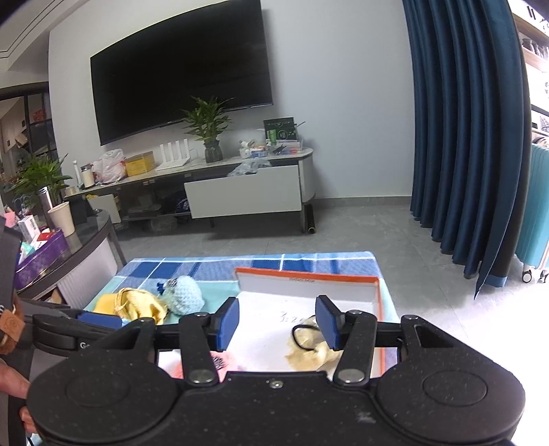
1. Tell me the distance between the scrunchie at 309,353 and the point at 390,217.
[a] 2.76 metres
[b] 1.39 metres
[b] 1.39 metres
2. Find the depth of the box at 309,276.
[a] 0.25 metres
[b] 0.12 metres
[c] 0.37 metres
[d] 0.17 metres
[c] 0.37 metres
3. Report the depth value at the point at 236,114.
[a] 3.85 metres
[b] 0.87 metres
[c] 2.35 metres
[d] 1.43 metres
[d] 1.43 metres
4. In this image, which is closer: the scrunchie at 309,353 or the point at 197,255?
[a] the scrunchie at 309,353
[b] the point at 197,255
[a] the scrunchie at 309,353
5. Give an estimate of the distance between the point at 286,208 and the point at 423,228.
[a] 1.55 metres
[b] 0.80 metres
[b] 0.80 metres
